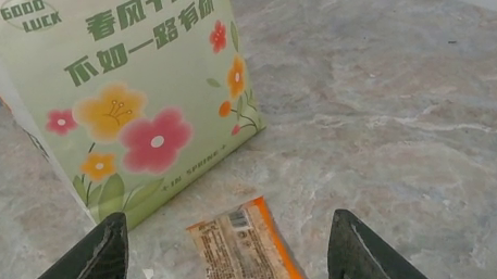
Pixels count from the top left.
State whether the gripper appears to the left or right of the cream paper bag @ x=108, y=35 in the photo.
Right.
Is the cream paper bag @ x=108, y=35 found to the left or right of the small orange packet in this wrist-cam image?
Left.
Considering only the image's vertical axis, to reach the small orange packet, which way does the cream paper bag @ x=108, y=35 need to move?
Down.
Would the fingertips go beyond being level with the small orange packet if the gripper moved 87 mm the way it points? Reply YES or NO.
NO.
